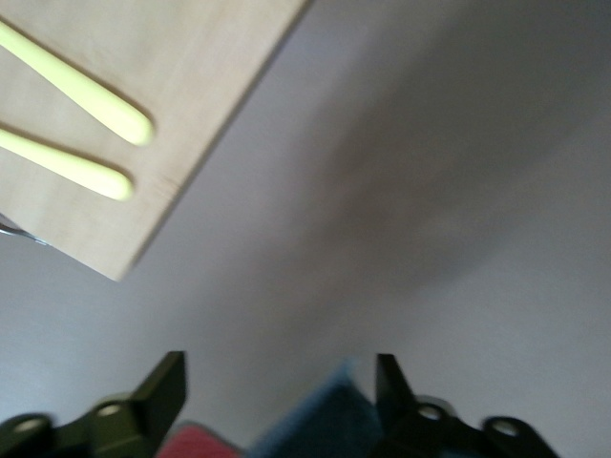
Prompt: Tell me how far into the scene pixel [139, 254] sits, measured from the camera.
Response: 30.1cm

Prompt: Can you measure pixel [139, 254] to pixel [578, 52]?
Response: 33.1cm

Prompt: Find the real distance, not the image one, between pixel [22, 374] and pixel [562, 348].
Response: 54.0cm

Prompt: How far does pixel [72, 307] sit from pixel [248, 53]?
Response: 28.1cm

